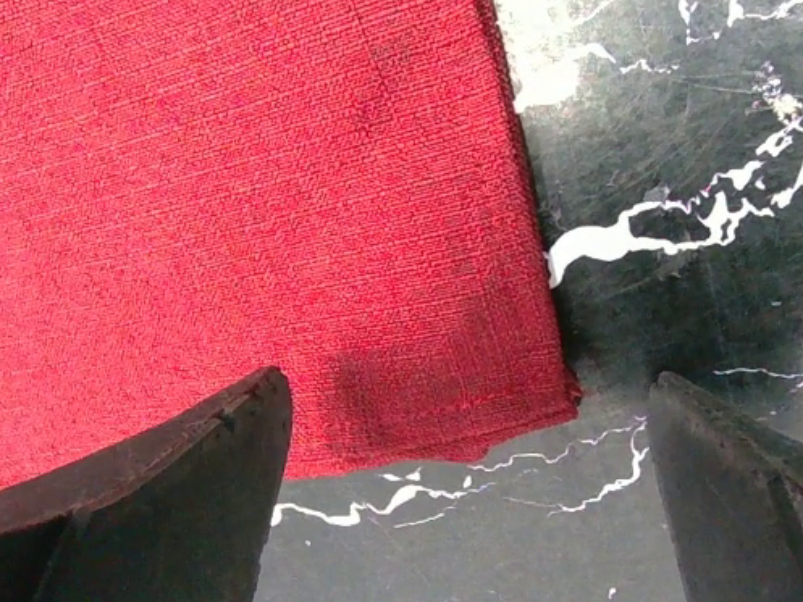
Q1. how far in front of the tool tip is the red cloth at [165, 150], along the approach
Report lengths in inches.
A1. ~2 in.

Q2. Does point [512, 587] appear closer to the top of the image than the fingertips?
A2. No.

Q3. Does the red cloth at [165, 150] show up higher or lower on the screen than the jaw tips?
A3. Higher.

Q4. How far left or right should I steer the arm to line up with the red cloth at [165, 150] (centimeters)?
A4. Left 7 cm.

